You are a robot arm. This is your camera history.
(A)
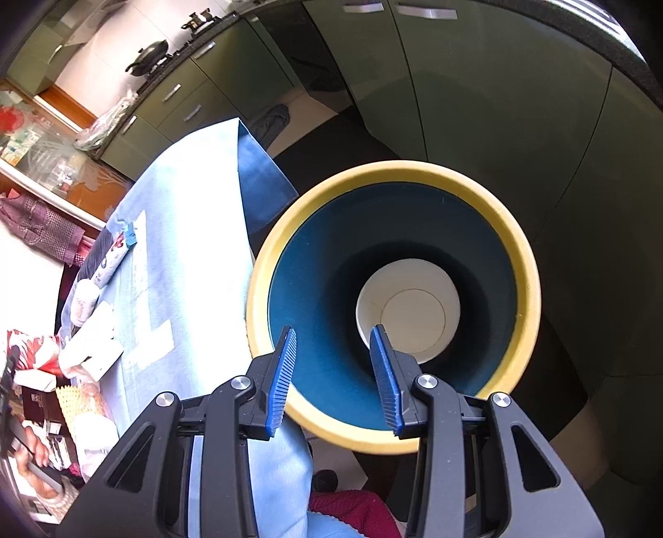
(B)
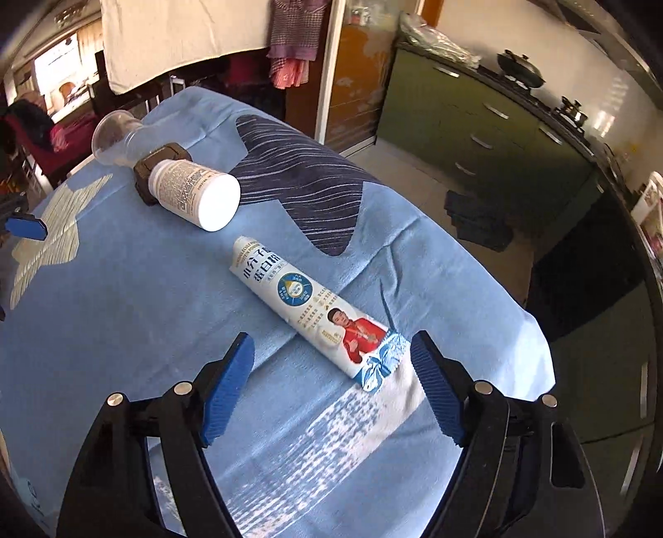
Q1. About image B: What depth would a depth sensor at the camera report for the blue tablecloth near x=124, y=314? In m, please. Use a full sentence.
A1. The z-distance from the camera to the blue tablecloth near x=124, y=314 is 0.136 m.

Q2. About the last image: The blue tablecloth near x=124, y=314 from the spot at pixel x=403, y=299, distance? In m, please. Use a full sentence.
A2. The spot at pixel x=403, y=299 lies at a distance from the blue tablecloth near x=124, y=314 of about 0.194 m.

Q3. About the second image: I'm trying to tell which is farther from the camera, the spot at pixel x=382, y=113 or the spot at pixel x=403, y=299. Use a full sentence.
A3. Given the spot at pixel x=382, y=113 and the spot at pixel x=403, y=299, the farther one from the lens is the spot at pixel x=382, y=113.

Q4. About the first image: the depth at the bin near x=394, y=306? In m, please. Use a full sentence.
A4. The depth at the bin near x=394, y=306 is 0.310 m.

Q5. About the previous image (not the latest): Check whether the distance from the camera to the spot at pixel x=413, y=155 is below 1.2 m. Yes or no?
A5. Yes

